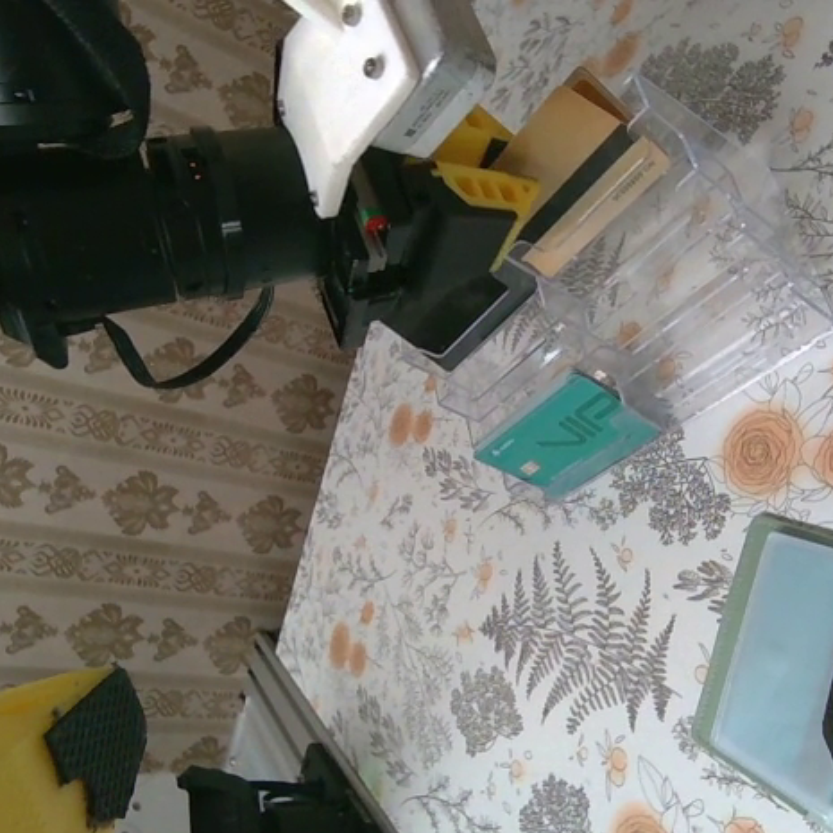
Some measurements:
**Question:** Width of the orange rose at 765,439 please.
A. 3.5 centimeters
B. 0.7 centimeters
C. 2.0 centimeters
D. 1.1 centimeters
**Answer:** A

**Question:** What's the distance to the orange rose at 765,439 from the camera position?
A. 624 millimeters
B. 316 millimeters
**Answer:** B

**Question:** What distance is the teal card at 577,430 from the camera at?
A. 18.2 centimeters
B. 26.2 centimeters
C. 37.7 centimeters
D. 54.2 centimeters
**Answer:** C

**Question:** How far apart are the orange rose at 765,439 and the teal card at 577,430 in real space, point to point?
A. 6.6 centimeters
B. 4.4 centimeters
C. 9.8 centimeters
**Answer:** C

